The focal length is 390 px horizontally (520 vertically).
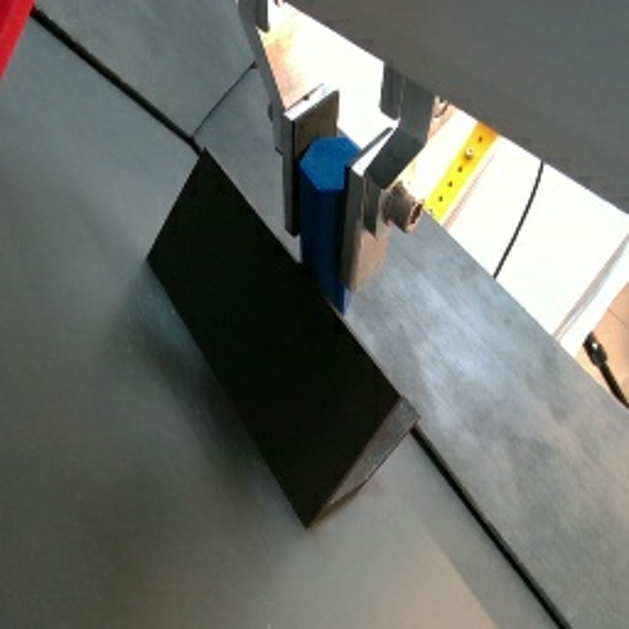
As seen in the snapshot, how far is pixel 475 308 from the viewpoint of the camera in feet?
1.384

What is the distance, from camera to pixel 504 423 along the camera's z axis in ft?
1.174

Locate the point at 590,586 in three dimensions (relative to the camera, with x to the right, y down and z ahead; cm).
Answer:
(22.2, 15.8, 29.9)

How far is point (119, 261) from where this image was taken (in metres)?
0.161

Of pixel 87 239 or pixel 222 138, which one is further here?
pixel 222 138

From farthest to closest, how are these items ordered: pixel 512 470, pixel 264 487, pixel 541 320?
pixel 541 320 → pixel 512 470 → pixel 264 487

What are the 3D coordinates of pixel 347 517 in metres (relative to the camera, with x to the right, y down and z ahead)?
(0.017, 0.063, 0.160)

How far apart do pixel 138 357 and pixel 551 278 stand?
521 millimetres

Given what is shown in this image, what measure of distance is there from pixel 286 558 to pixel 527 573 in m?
0.272

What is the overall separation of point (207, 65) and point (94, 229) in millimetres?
425

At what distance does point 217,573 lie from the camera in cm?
9.4

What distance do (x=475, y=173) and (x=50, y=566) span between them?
1.872 feet

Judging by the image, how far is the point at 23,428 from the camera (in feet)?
0.268

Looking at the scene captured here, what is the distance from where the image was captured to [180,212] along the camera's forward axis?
0.176 meters

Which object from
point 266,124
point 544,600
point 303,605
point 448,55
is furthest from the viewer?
point 266,124

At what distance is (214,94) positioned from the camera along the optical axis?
53.5cm

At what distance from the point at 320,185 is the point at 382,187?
1.03 inches

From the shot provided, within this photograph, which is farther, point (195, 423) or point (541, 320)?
point (541, 320)

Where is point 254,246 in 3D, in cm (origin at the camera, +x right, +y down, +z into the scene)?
(-2.1, -2.1, 15.6)

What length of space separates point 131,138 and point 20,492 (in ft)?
0.935

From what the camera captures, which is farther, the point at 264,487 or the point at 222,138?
the point at 222,138

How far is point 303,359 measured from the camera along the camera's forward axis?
14.2 cm

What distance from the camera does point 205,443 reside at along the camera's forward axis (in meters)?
0.124
